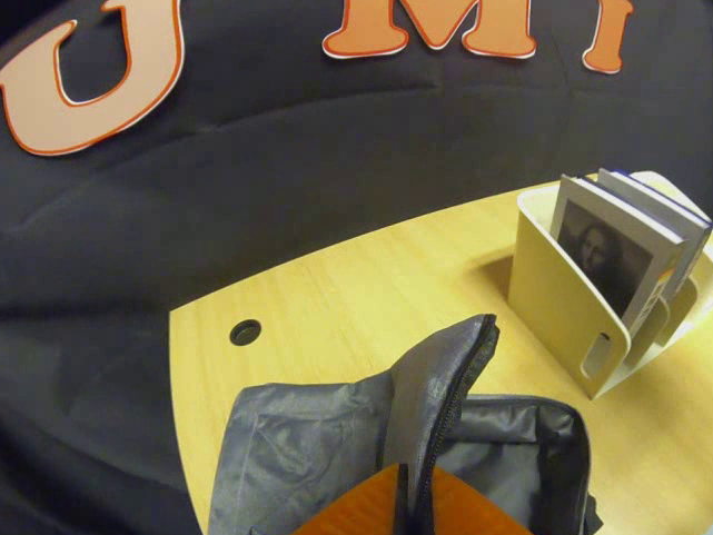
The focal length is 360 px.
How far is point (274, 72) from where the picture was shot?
430 millimetres

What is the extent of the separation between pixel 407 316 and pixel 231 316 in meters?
0.317

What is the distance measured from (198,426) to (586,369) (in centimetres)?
54.5

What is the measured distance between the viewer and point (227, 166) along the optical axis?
517mm

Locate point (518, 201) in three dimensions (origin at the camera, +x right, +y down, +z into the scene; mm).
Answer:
(207, -105, 427)

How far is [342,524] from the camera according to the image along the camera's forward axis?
7.9 cm

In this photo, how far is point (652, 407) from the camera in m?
0.314

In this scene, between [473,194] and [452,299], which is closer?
[452,299]

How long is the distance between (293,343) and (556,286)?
38.9 cm

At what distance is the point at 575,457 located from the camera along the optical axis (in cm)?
24.8

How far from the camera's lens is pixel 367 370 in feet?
1.513

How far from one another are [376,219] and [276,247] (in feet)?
0.676

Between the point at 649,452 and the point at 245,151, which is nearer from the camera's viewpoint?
the point at 649,452

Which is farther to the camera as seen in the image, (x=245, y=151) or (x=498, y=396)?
(x=245, y=151)

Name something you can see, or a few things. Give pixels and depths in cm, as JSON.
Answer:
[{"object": "schoolbag", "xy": [298, 448], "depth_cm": 35.5}, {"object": "cream bookshelf", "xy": [571, 309], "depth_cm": 37.2}, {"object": "wooden table", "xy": [365, 287], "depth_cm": 60.5}]

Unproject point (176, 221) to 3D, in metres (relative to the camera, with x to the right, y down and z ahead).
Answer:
(-0.304, -0.098, 0.545)

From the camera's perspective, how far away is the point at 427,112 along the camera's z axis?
567mm

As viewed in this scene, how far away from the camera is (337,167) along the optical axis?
0.595 metres
